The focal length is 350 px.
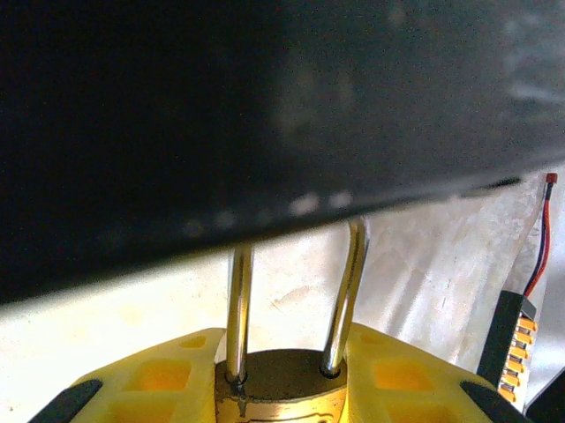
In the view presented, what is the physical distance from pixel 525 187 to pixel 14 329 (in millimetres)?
405

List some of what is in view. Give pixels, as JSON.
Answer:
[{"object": "silver shackle", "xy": [238, 308]}, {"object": "tin", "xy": [265, 115]}]

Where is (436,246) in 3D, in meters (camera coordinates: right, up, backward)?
(0.105, -0.021, -0.228)

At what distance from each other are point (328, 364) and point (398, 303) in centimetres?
14.6

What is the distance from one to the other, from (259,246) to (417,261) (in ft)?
0.415

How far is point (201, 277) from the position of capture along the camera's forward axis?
0.116 metres

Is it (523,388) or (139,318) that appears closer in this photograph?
(139,318)

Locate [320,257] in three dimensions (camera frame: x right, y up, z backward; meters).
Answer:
(0.019, -0.019, -0.153)

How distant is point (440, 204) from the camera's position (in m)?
0.221

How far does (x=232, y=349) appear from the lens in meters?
0.075

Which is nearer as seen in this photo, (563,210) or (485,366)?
(485,366)

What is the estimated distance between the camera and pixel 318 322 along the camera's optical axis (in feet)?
0.524

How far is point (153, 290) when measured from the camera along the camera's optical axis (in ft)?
0.346

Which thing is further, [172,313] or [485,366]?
[485,366]

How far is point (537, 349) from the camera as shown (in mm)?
526

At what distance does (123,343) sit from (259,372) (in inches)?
1.89

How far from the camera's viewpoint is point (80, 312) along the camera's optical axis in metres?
0.093

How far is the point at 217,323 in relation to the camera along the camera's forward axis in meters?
0.123
